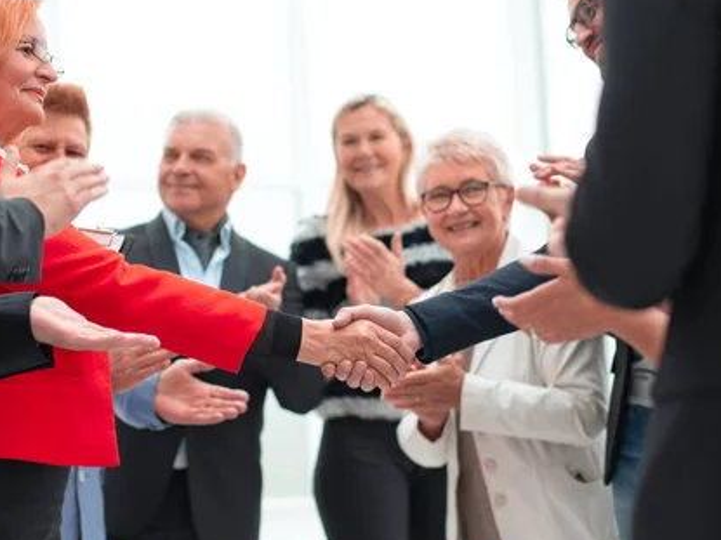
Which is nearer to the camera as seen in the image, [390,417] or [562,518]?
[562,518]

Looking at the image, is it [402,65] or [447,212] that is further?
[402,65]

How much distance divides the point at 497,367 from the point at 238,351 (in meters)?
0.68

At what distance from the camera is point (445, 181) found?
2794 millimetres

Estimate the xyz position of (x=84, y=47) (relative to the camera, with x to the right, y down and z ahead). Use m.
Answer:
(-1.39, -1.12, 5.80)

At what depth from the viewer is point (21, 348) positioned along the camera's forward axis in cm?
174

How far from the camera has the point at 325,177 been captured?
19.9 feet

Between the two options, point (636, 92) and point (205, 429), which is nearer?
point (636, 92)

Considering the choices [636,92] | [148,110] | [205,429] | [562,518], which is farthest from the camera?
[148,110]

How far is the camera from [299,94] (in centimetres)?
607

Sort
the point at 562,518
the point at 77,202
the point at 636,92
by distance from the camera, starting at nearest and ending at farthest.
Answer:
the point at 636,92
the point at 77,202
the point at 562,518

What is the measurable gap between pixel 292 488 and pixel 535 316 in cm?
470

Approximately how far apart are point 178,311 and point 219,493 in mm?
919

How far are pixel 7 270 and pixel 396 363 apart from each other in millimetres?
1125

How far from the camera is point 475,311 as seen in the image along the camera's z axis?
2329mm

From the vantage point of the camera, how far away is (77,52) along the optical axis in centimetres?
580

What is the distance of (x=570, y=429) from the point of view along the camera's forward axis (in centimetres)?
240

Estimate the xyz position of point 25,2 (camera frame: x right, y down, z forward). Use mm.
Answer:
(-621, -495, 2134)

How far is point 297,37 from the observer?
610cm

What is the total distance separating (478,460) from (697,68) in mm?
1822

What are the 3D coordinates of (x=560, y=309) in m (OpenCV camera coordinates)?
(0.21, 0.04, 1.23)

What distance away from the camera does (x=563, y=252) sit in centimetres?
100

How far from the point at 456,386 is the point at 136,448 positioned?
37.5 inches
